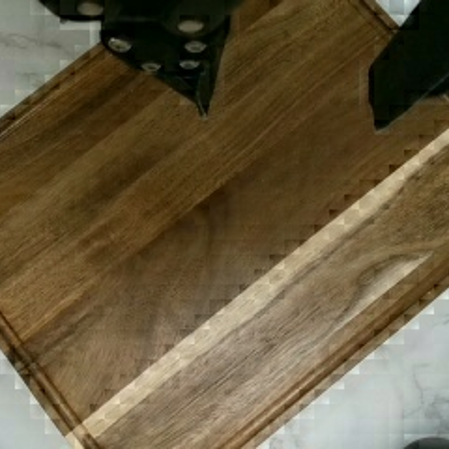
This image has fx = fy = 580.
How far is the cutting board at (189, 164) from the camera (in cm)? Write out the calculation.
True span: about 31.4 cm
Edges: (100, 46), (346, 370)
Apparent span = sqrt((346 - 100)^2 + (370 - 46)^2) = 407 px
Depth = focal length * true span / apparent span = 580 * 31.4 / 407 = 44.7 cm
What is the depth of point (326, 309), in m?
0.427
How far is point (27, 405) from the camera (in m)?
0.435
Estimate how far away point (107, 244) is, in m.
0.439
